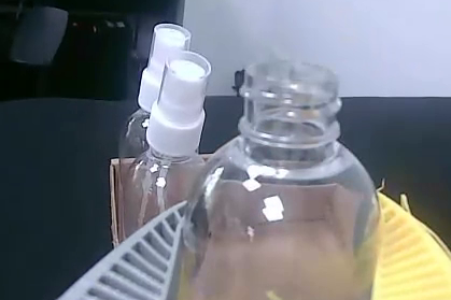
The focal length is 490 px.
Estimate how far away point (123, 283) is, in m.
0.096
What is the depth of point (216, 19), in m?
2.015
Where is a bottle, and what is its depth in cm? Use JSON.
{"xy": [280, 246], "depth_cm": 9.6}
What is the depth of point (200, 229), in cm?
10.5
